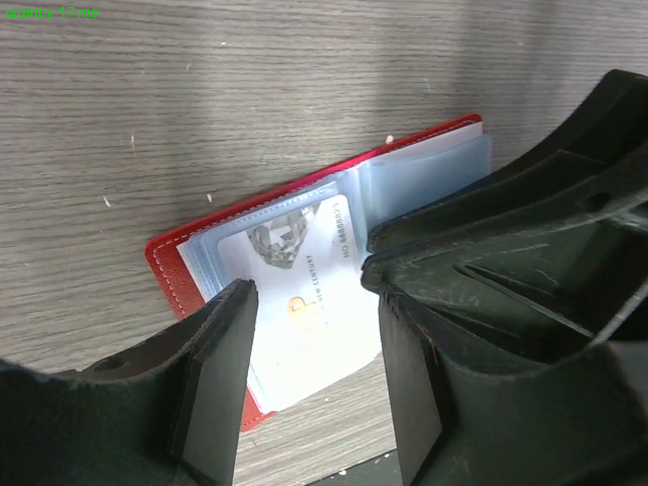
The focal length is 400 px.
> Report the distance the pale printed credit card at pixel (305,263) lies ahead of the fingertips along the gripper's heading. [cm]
2.0 cm
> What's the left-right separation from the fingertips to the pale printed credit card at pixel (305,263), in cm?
Left: 0.5 cm
